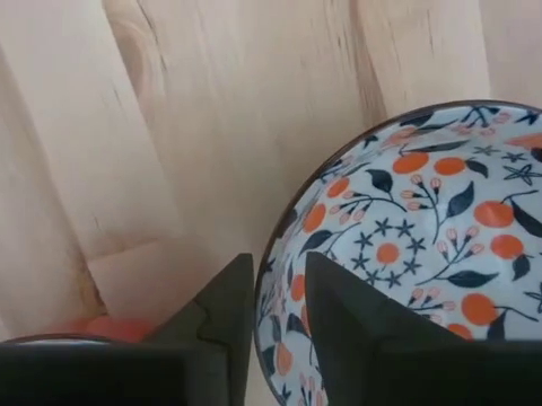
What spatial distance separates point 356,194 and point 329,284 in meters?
0.051

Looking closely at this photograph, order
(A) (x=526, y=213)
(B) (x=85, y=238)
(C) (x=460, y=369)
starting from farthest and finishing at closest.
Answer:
(B) (x=85, y=238), (A) (x=526, y=213), (C) (x=460, y=369)

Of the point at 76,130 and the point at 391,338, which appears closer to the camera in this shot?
the point at 391,338

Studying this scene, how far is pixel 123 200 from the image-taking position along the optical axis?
0.492ft

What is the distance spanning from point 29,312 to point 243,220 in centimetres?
10.5

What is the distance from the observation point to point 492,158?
0.119 meters

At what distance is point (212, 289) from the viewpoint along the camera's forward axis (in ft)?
0.253

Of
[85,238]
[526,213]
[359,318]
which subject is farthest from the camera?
[85,238]

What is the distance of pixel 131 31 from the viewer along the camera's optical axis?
13.6cm

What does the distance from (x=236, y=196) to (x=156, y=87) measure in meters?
0.054

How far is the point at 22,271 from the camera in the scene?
6.01 inches

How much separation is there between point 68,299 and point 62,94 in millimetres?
88

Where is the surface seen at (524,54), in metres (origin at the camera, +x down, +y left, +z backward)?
(-0.060, -0.102, -0.153)

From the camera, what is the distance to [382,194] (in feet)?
0.426

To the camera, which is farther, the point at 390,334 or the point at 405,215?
the point at 405,215

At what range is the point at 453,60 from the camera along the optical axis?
0.151m

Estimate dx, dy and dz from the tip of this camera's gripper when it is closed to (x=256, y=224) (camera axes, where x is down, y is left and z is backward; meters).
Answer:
(-0.010, 0.010, -0.049)

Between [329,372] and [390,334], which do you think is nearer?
[390,334]

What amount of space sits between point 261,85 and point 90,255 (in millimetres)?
102

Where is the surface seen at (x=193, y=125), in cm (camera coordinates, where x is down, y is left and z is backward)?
(-3.1, 3.1, -14.6)

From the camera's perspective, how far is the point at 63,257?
153mm

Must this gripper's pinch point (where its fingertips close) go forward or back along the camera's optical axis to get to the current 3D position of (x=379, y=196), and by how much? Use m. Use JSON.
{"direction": "forward", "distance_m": 0.020}

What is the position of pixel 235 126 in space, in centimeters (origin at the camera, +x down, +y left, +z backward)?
(-3.1, 1.5, -14.8)

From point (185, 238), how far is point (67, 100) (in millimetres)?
72

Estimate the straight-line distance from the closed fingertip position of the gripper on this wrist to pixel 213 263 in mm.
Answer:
59

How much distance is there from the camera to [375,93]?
0.493 ft

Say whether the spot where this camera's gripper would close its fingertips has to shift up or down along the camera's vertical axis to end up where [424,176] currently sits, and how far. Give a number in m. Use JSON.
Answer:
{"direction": "up", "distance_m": 0.028}
